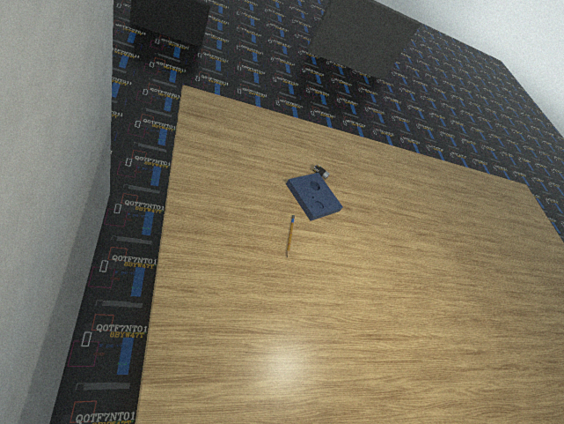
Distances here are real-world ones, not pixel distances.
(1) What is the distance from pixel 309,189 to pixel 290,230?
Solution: approximately 16 cm
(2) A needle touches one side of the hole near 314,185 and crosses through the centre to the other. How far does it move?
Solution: approximately 4 cm
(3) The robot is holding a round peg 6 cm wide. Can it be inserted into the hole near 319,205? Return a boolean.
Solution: false
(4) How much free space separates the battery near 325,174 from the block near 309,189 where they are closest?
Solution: approximately 1 cm
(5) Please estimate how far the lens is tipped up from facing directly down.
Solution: approximately 43 deg
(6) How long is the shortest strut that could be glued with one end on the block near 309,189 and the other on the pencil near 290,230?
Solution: approximately 4 cm
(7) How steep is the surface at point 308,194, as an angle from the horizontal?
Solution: approximately 1 deg
